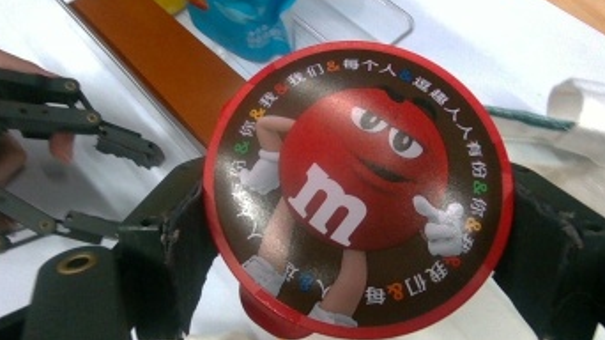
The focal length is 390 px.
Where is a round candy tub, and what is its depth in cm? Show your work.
Location: (359, 186)
Endpoints: (204, 189), (512, 189)
Span in pixels = 512 − 204 = 308 px
True span ≈ 6.6 cm
Depth = focal length × true span ÷ span in pixels = 390 × 6.6 ÷ 308 = 8.4 cm
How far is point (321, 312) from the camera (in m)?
0.075
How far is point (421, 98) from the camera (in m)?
0.088
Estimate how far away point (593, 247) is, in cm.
6.5
